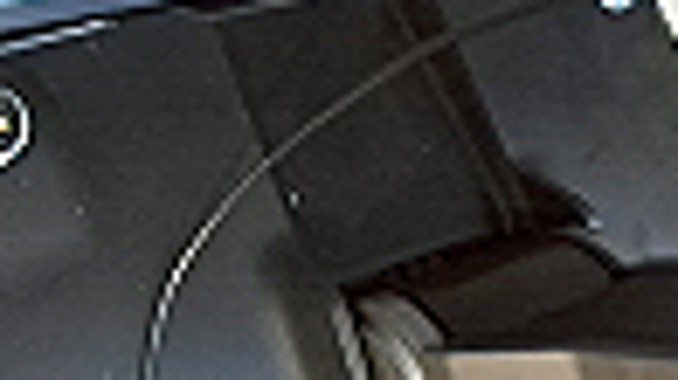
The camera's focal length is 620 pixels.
Judging from the image, how far is pixel (529, 58) from pixel (266, 51) in cm? Roughly is fine.
22
So which is further, pixel (266, 51) or pixel (148, 162)?
pixel (266, 51)
Let me know the depth of pixel (17, 100). Measure in cm. Roughly is fine.
38
